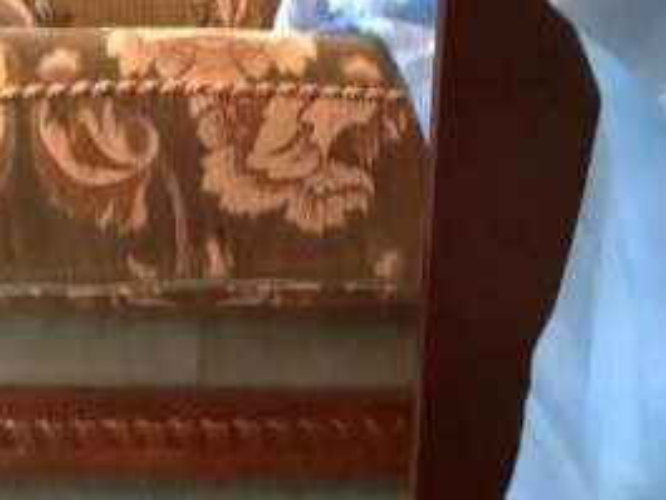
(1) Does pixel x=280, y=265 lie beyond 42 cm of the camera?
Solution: Yes.
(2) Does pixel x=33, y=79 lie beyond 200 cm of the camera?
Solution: No.
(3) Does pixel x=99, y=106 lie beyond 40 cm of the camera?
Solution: Yes.
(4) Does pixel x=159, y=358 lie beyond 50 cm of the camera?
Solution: Yes.
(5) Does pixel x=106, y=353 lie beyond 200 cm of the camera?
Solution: No.
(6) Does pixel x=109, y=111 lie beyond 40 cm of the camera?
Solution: Yes.
